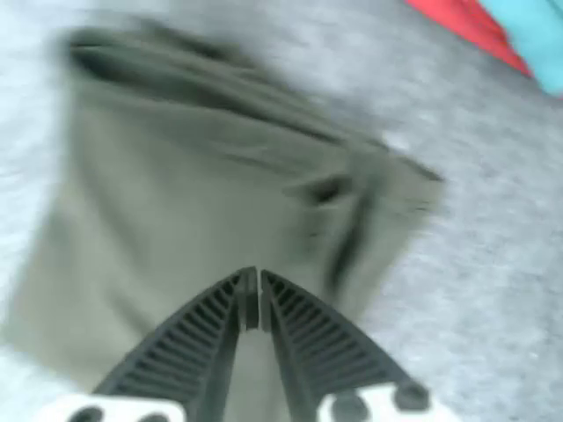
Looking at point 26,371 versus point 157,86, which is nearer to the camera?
point 157,86

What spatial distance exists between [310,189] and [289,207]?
0.013 metres

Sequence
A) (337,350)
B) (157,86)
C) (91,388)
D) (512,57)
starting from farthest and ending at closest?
1. (91,388)
2. (157,86)
3. (512,57)
4. (337,350)

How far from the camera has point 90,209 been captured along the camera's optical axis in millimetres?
198

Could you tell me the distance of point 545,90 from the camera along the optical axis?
0.523ft

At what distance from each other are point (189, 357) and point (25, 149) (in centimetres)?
16.3

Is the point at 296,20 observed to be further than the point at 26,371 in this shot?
No

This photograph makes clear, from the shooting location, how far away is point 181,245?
0.646 feet

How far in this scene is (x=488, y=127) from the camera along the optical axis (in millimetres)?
179

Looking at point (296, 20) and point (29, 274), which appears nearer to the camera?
point (296, 20)

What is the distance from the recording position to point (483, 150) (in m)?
0.181

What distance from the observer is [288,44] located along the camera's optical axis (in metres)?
0.180

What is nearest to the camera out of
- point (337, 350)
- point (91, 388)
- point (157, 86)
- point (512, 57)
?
point (337, 350)

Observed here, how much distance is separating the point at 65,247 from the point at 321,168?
0.440ft

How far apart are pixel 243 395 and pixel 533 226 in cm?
16.2

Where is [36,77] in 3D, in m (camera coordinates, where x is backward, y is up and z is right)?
(-0.191, 0.064, -0.117)

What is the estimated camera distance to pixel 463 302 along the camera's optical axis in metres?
0.190

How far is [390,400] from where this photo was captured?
7.4cm

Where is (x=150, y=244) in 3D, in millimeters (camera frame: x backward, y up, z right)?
(-198, -17, -64)

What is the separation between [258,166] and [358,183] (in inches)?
1.89

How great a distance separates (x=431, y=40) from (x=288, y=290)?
0.131 m

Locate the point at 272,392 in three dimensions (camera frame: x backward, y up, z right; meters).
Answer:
(-0.202, -0.092, -0.004)

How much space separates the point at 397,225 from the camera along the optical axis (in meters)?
0.188
